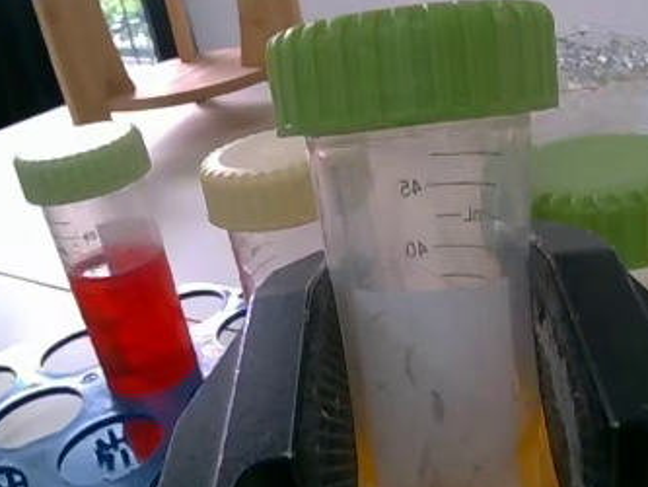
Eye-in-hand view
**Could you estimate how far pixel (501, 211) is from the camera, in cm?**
The depth is 8.7 centimeters.

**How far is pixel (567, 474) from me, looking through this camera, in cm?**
7.7 centimeters from the camera.

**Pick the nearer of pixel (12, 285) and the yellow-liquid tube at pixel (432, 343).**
The yellow-liquid tube at pixel (432, 343) is closer to the camera.

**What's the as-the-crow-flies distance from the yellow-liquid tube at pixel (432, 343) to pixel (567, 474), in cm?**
roughly 2.1 centimeters

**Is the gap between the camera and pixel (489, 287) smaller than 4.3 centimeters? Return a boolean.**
false

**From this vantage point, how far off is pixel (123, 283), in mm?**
It's 211 millimeters away.

